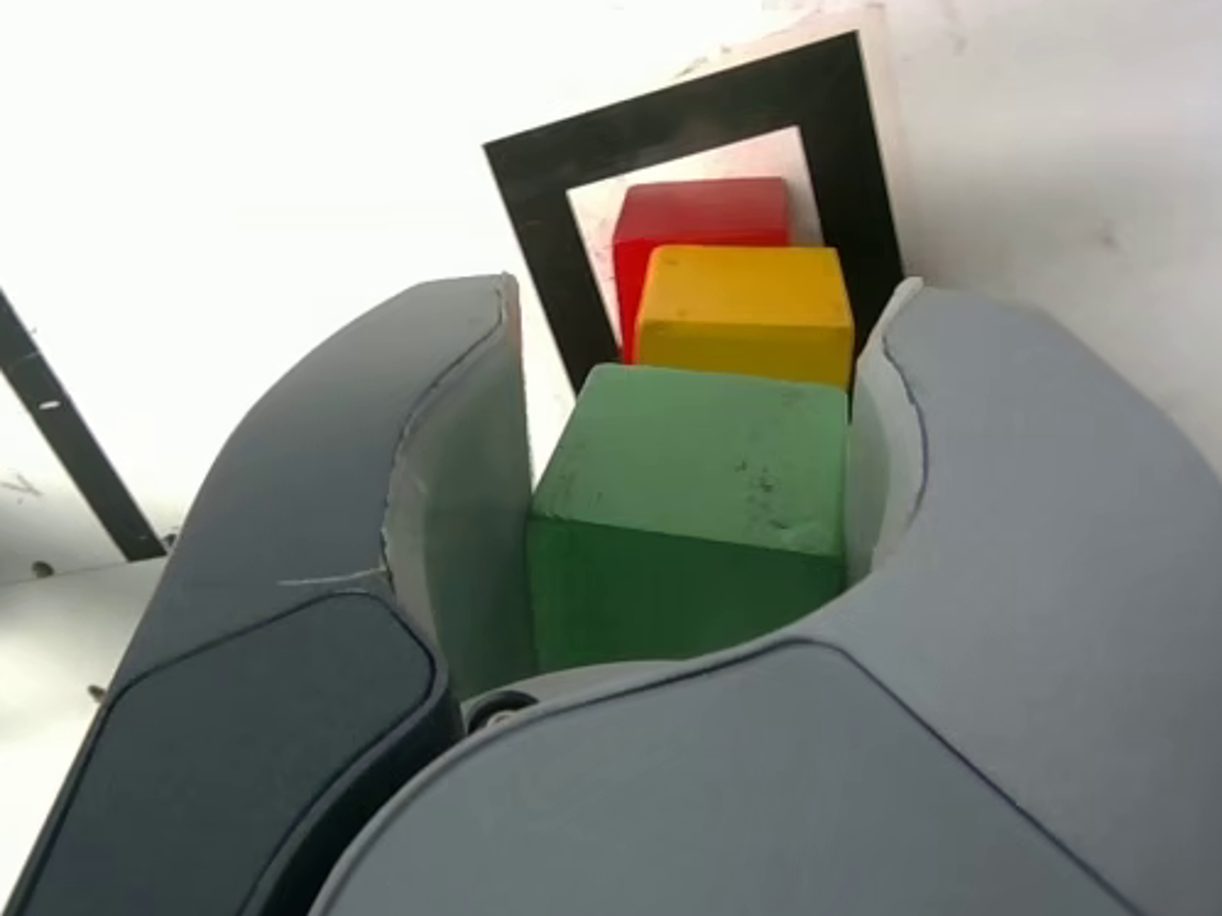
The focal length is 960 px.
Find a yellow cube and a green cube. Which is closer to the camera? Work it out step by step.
Yellow cube: pixel (760, 331), depth ≈ 17.5 cm
Green cube: pixel (684, 535), depth ≈ 11.4 cm
Comparison: 11.4 < 17.5
Answer: green cube
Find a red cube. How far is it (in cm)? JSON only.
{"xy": [706, 209], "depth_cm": 23.0}
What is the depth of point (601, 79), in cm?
24.1
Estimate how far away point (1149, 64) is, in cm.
21.7
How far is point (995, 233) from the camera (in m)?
0.24
